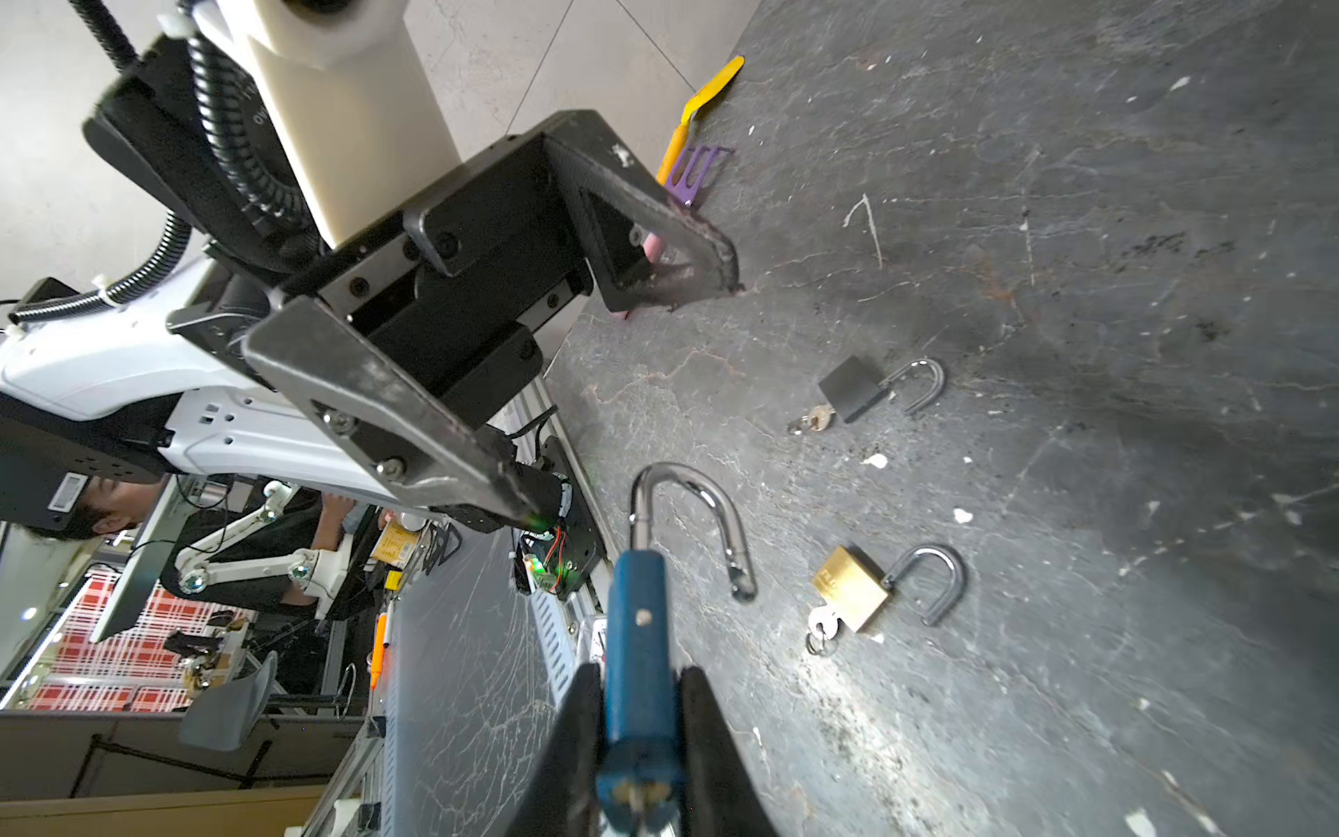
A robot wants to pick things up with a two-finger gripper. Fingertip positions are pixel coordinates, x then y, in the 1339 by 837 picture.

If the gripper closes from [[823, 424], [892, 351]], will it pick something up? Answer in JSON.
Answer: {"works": true}

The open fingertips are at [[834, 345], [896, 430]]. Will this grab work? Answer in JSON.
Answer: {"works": true}

